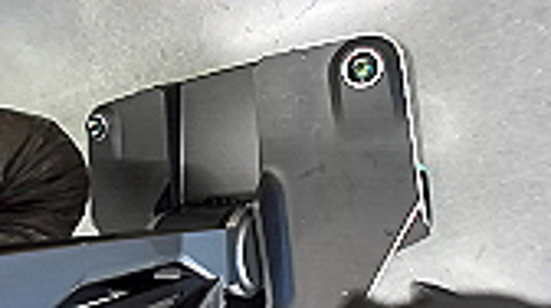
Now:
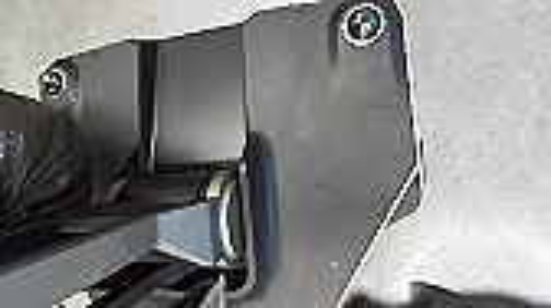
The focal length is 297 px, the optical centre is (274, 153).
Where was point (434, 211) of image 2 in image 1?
hidden
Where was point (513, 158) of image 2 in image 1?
[507, 274]
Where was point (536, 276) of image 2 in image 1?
out of view
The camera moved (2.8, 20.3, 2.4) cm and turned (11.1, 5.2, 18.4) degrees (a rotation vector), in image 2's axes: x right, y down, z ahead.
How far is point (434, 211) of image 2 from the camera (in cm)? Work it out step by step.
Match in image 1: hidden, so can't triangulate
Depth by eye: about 62.7 cm
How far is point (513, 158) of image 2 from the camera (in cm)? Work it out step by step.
Match in image 1: (507, 274)
Lens distortion: small
Without the rotation = (507, 274) rotated by (-11.1, -5.2, -18.4) degrees = (516, 255)
Shift in y = 255 - 158 = 97 px
Pixels from centre = 255 - 153 = 102 px
Depth = (focal length * move down - pixels from centre * move ahead) / shift = (297 * 20.3 - 102 * 2.4) / 97 = (6029.1 - 244.8) / 97 = 5784.3 / 97 = 59.6 cm
